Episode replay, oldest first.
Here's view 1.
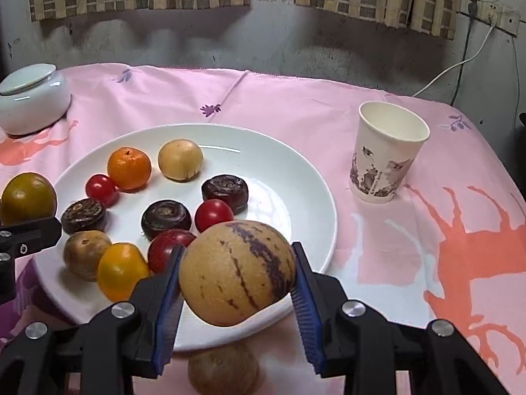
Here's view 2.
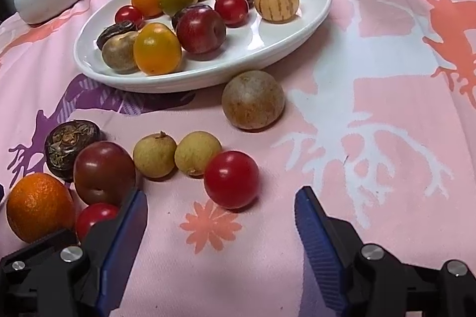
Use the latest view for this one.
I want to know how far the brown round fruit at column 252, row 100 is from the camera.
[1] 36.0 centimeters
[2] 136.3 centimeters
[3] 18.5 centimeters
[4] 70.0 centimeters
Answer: [3]
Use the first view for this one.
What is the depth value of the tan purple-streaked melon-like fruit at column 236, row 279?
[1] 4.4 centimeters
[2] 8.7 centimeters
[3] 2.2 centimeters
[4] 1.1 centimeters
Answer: [2]
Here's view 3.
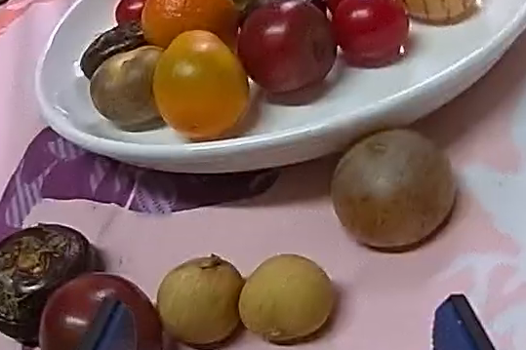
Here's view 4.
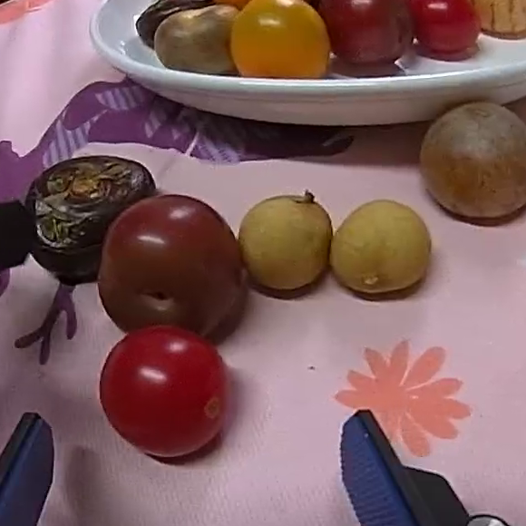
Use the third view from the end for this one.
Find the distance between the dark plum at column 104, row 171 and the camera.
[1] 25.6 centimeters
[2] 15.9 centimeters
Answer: [2]
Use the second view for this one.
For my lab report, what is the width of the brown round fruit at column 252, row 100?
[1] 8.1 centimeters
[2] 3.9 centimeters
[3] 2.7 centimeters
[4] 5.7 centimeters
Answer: [2]
